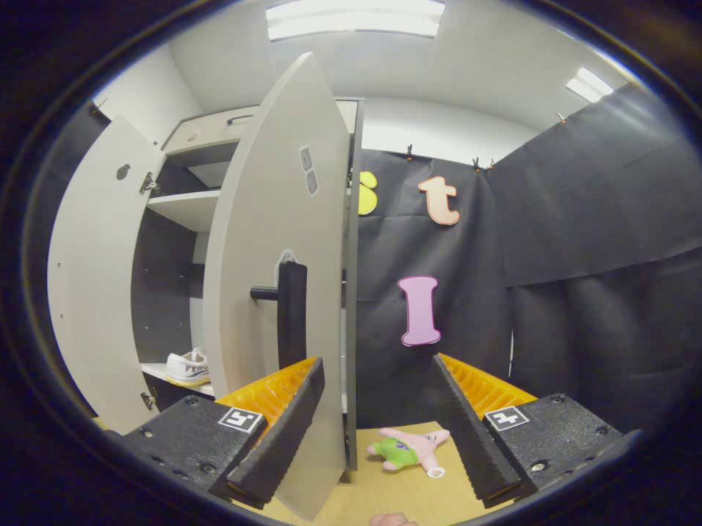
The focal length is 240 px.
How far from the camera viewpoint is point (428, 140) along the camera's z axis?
3.843 ft

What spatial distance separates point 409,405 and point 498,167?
1367 millimetres

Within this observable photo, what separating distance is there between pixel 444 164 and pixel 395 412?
1.391 meters

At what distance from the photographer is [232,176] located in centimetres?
14.6

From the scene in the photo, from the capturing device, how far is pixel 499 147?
1.207 metres

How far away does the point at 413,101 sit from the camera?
1.306 m

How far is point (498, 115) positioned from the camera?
4.551 ft

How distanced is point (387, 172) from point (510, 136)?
4.141 feet

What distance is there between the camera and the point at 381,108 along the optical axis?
1.257 m

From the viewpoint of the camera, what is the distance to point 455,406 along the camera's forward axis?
8.4cm

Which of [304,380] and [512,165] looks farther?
[512,165]

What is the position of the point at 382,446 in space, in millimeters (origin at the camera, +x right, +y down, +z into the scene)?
(78, 622, 490)

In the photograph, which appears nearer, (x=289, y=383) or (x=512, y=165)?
(x=289, y=383)

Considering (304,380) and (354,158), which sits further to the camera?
(354,158)

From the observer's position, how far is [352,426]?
0.335 meters

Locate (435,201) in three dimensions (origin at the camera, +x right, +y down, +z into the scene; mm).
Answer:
(385, -328, 998)

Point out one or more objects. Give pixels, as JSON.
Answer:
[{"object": "black handle", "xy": [290, 314]}]

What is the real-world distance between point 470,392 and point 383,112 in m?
1.673
